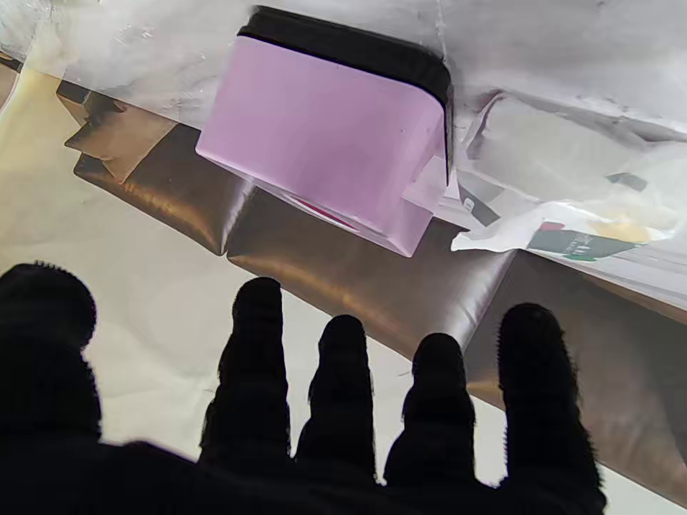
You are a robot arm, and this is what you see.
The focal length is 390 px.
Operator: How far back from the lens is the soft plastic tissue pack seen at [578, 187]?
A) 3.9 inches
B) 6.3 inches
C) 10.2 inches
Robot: B)
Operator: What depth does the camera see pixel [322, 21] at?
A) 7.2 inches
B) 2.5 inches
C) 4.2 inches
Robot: A)
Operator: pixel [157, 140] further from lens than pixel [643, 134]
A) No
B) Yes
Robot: B)
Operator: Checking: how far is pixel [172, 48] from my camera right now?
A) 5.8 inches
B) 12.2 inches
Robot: B)
